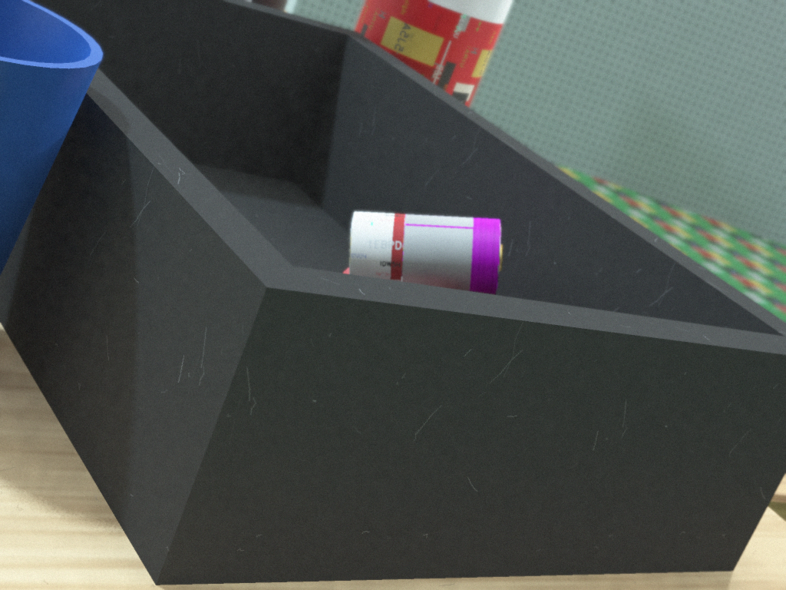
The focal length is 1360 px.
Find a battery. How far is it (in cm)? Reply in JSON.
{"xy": [427, 250], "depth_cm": 45.2}
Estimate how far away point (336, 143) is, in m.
0.599
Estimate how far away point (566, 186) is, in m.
0.481
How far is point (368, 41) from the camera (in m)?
0.607
